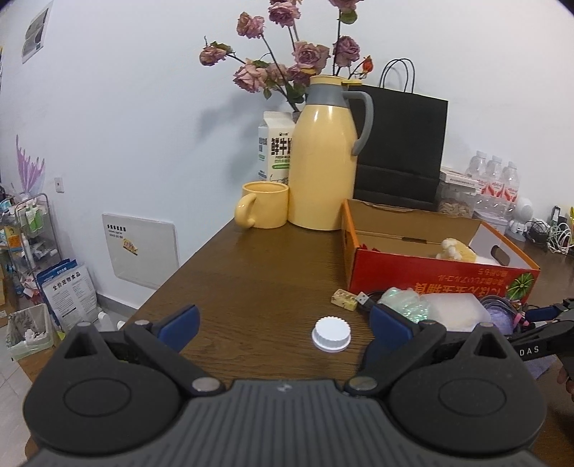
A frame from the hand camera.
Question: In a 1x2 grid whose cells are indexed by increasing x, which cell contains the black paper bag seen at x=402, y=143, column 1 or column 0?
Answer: column 1

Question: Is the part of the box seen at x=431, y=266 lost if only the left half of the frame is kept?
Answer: yes

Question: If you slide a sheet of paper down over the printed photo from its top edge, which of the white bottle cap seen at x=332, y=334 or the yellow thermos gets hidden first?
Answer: the yellow thermos

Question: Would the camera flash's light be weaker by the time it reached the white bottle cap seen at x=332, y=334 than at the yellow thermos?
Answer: no

